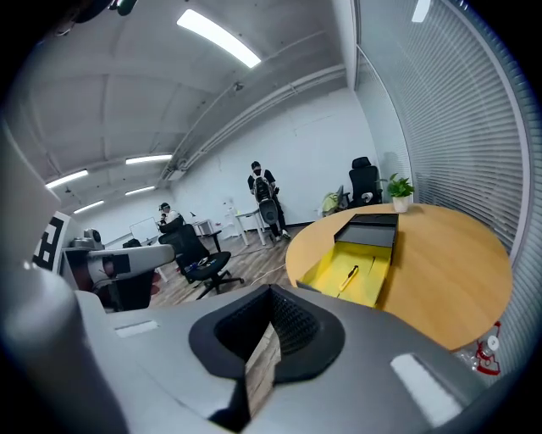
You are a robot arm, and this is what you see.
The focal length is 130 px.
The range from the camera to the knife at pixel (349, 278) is 0.308 m.
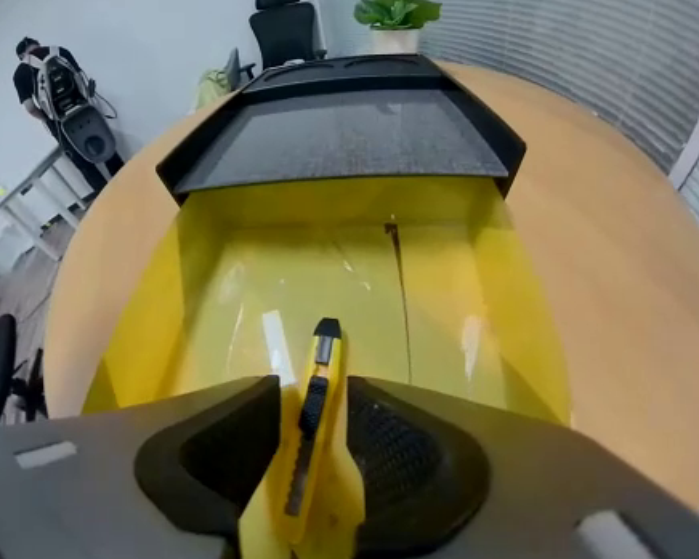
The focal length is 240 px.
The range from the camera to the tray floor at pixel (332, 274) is 0.159 m.
